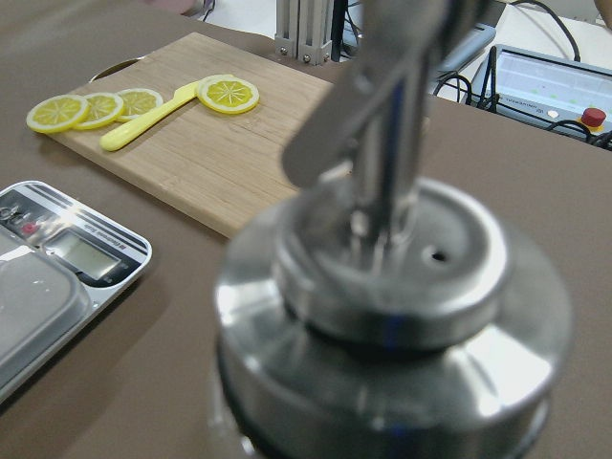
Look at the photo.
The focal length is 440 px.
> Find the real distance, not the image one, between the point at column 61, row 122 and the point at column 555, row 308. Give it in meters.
0.428 meters
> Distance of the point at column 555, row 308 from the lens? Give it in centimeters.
12.5 centimeters
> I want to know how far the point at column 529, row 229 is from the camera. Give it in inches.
14.9 inches
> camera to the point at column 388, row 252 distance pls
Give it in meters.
0.116 meters
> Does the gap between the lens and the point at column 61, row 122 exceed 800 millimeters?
No
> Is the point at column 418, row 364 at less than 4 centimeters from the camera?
No
